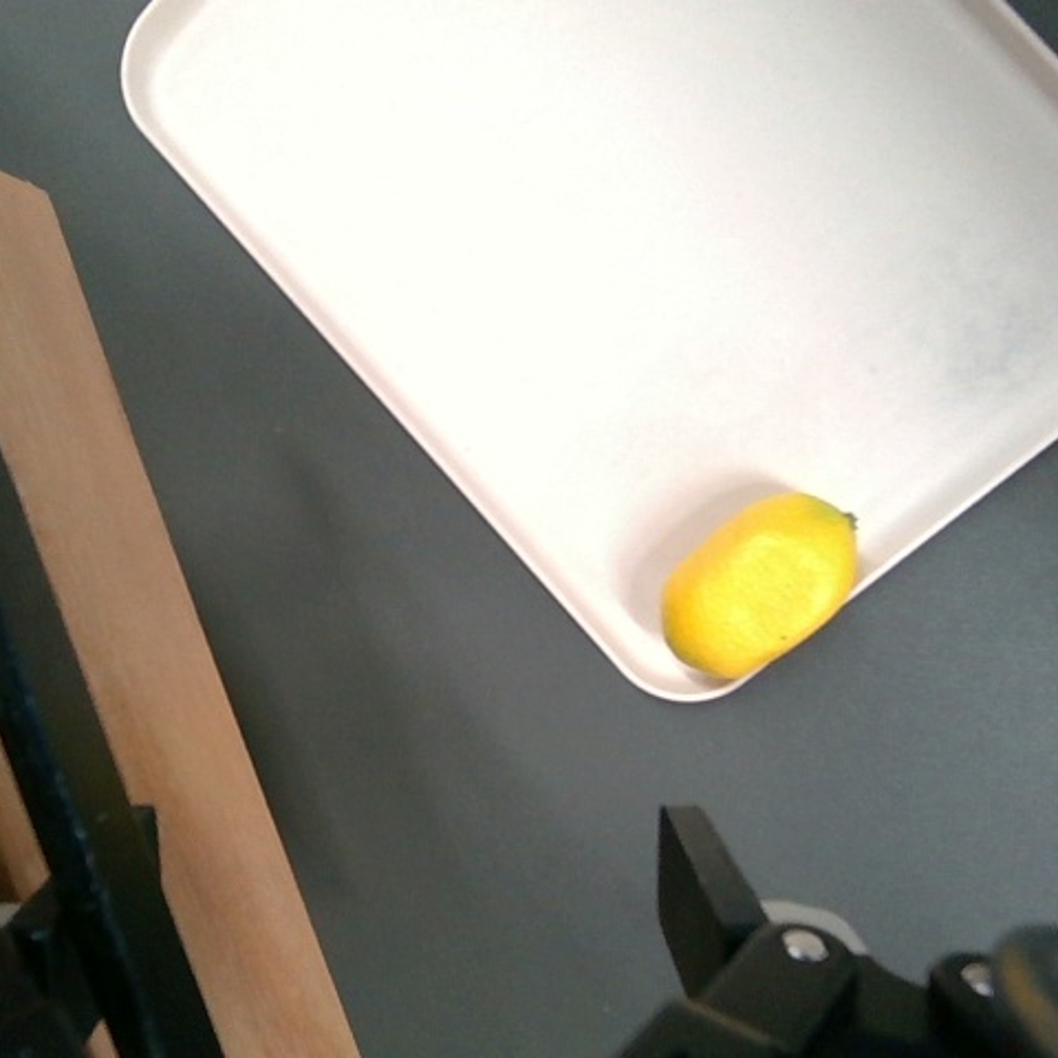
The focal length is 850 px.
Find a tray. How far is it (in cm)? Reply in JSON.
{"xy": [666, 263], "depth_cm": 34.4}
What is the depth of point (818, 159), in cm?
32.9
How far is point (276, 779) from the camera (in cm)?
41.0
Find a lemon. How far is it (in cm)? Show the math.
Pixel: (768, 578)
Edges: (673, 650), (851, 516)
Span in pixels = √((851 − 673)² + (650 − 516)²) = 223 px
Actual span ≈ 8.3 cm
Distance from the camera = focal length × actual span ÷ span in pixels = 850 × 8.3 ÷ 223 = 31.6 cm
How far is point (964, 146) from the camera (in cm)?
31.9
